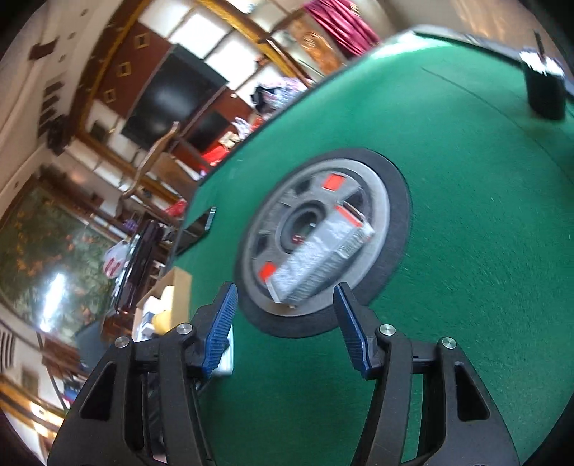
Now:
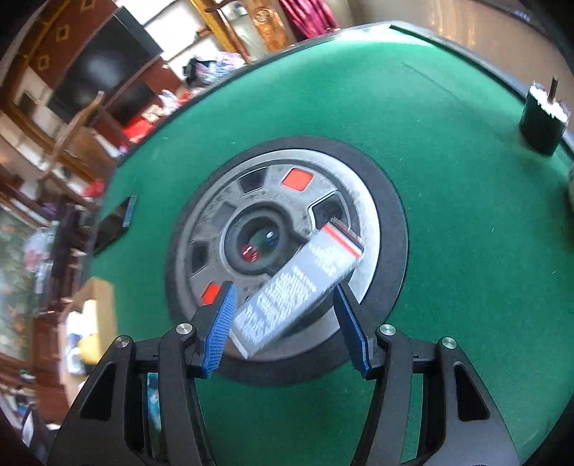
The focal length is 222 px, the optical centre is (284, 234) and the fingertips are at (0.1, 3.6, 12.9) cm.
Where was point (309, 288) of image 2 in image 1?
[322, 247]
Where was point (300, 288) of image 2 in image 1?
[316, 248]
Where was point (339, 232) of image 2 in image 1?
[347, 210]
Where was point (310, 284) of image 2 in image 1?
[324, 246]
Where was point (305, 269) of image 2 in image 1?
[322, 236]
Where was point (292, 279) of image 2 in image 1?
[313, 243]
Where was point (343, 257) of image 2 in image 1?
[348, 227]
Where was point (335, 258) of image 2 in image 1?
[341, 227]
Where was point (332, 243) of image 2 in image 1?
[341, 218]
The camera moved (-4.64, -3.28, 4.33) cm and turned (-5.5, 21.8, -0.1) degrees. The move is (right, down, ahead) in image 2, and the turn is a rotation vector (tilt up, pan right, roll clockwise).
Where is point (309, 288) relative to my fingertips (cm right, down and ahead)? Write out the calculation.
In image 1: (322, 247)
Lens distortion: small
Without the rotation = (322, 247) rotated by (5.5, -21.8, 0.1) degrees = (236, 225)
Disparity in x = 236 - 309 = -73 px
Pixels from centre = 236 - 284 = -48 px
Depth = (focal length * move right - pixels from centre * move ahead) / disparity = (222 * (-4.64) - (-48) * 4.33) / (-73) = (-1030.08 - (-207.84)) / (-73) = -822.24 / (-73) = 11.3 cm
Right of the camera = (x - centre x) * depth / focal length = (309 - 284) * 11.3 / 222 = 1.3 cm
Down from the camera = (y - centre y) * depth / focal length = (288 - 234) * 11.3 / 222 = 2.7 cm
From the fingertips = (right, down, depth) - fingertips = (1.3, 2.7, 11.3) - (0.1, 3.6, 12.9) = (1.2, -0.9, -1.6) cm
Between the fingers? maybe
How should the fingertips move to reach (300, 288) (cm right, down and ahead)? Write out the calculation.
In image 1: (316, 248)
Lens distortion: small
Without the rotation = (316, 248) rotated by (5.5, -21.8, 0.1) degrees = (230, 226)
Disparity in x = 230 - 300 = -70 px
Pixels from centre = 230 - 284 = -54 px
Depth = (focal length * move right - pixels from centre * move ahead) / disparity = (222 * (-4.64) - (-54) * 4.33) / (-70) = (-1030.08 - (-233.82)) / (-70) = -796.26 / (-70) = 11.4 cm
Right of the camera = (x - centre x) * depth / focal length = (300 - 284) * 11.4 / 222 = 0.8 cm
Down from the camera = (y - centre y) * depth / focal length = (288 - 234) * 11.4 / 222 = 2.8 cm
From the fingertips = (right, down, depth) - fingertips = (0.8, 2.8, 11.4) - (0.1, 3.6, 12.9) = (0.7, -0.8, -1.5) cm
Between the fingers? maybe
